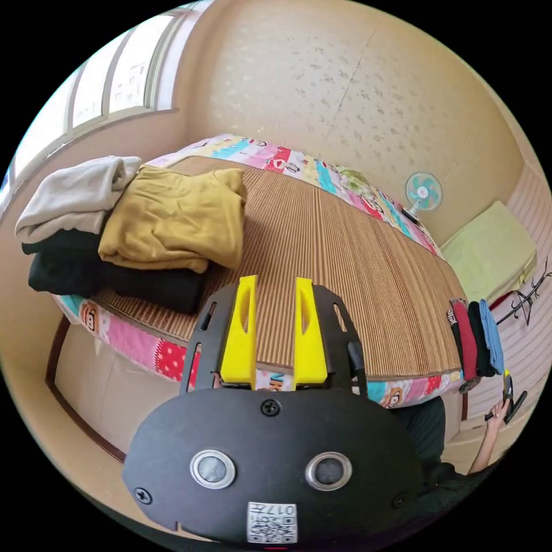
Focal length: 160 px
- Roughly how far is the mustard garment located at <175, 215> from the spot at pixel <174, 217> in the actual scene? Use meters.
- Roughly 0.003 meters
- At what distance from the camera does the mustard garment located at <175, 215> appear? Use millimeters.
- Roughly 241 millimeters
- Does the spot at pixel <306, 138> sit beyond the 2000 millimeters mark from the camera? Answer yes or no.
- No
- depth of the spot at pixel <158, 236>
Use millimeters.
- Roughly 211 millimeters
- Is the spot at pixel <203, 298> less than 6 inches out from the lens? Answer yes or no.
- No
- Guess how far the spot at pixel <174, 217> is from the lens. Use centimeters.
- Roughly 24.0 centimeters
